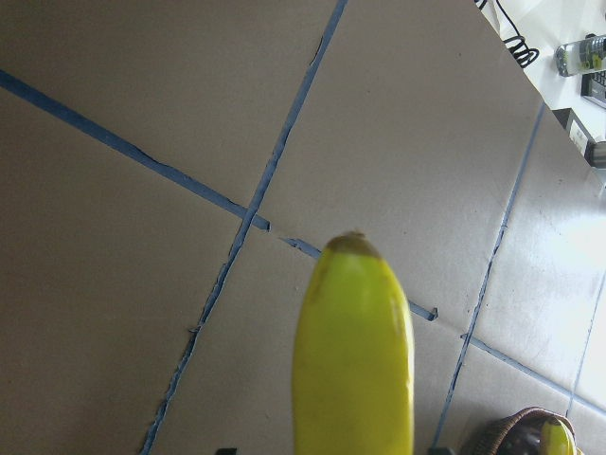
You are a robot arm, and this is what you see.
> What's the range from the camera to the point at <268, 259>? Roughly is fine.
About 42 cm from the camera.
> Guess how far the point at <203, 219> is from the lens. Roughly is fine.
Somewhere near 38 cm.
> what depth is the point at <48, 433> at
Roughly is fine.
Depth: 32 cm.
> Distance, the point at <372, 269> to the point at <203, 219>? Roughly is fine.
Approximately 21 cm.
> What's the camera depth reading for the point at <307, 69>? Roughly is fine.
Around 43 cm.
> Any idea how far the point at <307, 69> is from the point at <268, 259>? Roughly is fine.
The distance is about 19 cm.
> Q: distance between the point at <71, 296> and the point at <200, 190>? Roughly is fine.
They're about 13 cm apart.
